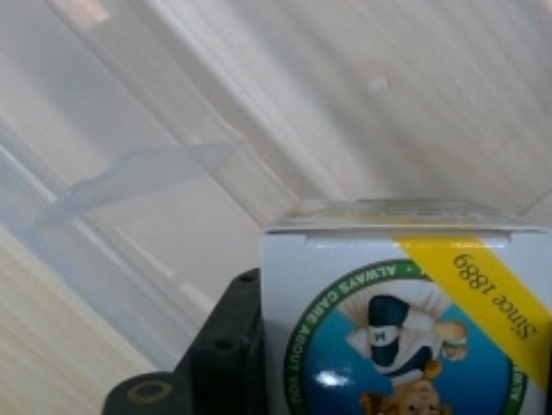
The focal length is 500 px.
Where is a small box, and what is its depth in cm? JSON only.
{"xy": [408, 283], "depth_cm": 7.2}
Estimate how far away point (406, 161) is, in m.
0.186
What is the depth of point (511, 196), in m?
0.189
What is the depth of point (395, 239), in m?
0.071
